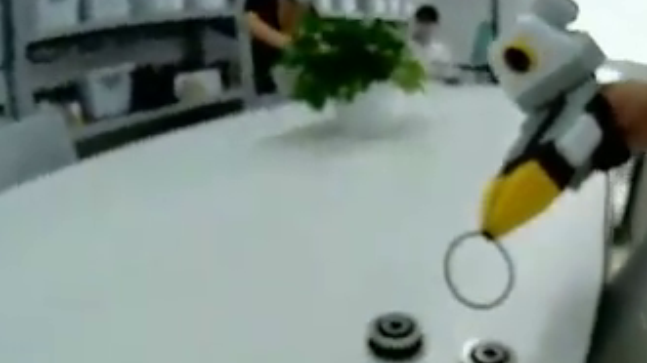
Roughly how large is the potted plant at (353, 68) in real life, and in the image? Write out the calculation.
Actual size: about 27.5 cm
Endpoints: (296, 38), (397, 91)
Apparent size = sqrt((397 - 296)^2 + (91 - 38)^2) = 114 px
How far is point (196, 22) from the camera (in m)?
2.523
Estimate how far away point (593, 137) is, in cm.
22.9
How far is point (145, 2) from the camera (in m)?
1.825
